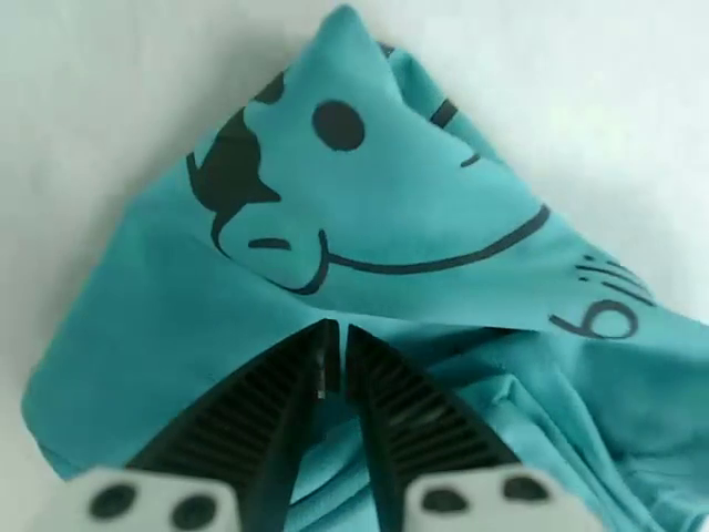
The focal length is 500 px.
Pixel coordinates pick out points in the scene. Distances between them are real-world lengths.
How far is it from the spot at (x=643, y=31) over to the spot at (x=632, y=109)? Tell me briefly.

It's about 0.020 meters.

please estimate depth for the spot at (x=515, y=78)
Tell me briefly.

Around 0.137 meters.

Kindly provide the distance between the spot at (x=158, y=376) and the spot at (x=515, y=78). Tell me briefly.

Looks like 0.127 meters.

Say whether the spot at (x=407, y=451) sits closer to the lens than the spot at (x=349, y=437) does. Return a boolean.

True

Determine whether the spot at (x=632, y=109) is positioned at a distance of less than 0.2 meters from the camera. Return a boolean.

True

